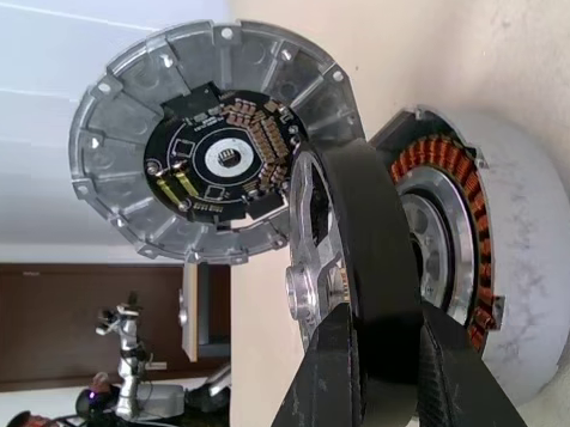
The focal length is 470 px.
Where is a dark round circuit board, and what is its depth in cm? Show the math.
Pixel: (222, 147)
Edges: (152, 132), (287, 177)
Span in pixels = sqrt((287 - 152)^2 + (177 - 132)^2) = 142 px
Physical span: about 4.8 cm
Depth = focal length * physical span / span in pixels = 470 * 4.8 / 142 = 15.9 cm
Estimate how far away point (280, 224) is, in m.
0.18
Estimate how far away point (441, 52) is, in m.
0.17
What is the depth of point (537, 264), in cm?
10.6
